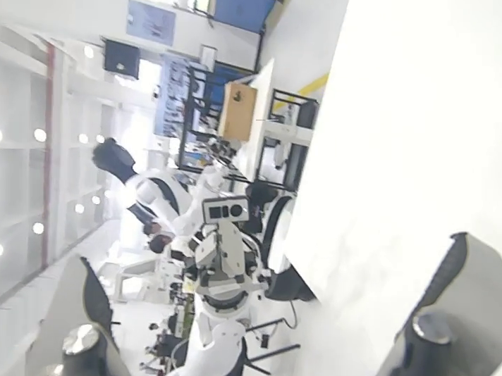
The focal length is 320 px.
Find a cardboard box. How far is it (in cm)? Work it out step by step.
Position in the image: (235, 121)
Opposite edges: (232, 139), (242, 84)
Size in pixels = √((242 - 232)² + (139 - 84)²) = 56 px
Actual size ≈ 32.1 cm
Depth = focal length · actual size / size in pixels = 320 · 32.1 / 56 = 183.4 cm
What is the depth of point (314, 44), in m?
2.998
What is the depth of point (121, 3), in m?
3.726
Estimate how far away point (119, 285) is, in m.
5.343
